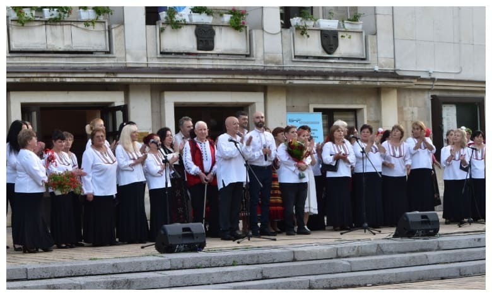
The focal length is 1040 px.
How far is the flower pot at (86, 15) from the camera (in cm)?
1857.8
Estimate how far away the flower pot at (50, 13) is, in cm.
1821.9
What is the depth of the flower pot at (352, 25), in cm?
2153.1
